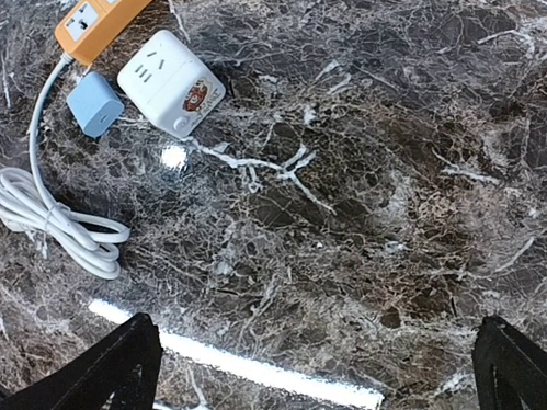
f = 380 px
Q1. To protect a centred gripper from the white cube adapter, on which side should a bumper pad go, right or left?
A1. Left

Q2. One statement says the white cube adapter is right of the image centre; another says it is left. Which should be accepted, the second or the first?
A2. The second

